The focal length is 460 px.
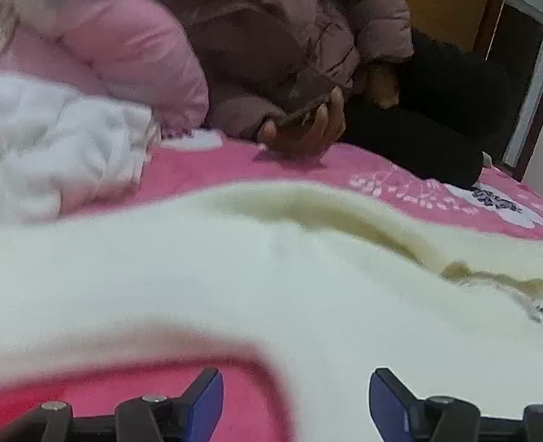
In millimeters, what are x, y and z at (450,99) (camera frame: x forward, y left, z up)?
(759, -316, 224)

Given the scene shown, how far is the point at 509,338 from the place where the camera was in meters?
0.293

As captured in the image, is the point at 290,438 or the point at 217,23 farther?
the point at 217,23

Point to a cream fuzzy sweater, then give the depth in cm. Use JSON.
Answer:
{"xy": [194, 275], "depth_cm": 27.0}

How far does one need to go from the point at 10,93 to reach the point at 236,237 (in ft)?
0.748

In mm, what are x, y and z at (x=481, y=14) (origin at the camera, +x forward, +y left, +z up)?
(2411, -1262, 1309)

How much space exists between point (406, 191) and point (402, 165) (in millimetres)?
183

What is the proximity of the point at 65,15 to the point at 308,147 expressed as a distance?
34.8cm

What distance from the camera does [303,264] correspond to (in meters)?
0.317

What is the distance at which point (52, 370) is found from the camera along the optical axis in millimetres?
178

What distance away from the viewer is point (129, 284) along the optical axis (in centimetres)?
23.9

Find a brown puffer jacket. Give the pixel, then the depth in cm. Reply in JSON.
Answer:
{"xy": [292, 16], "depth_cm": 66.2}

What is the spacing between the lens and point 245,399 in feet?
0.669

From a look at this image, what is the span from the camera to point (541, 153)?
1.898 metres

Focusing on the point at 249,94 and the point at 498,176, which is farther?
the point at 498,176

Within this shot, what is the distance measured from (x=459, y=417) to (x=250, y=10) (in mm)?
653

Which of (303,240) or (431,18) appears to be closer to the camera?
(303,240)

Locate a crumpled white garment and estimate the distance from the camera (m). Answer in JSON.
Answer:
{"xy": [3, 146], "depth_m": 0.303}

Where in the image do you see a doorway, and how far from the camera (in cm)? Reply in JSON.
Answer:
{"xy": [538, 35], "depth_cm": 309.1}

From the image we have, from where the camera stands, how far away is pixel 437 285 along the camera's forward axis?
1.101 ft

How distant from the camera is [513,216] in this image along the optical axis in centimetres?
67.3
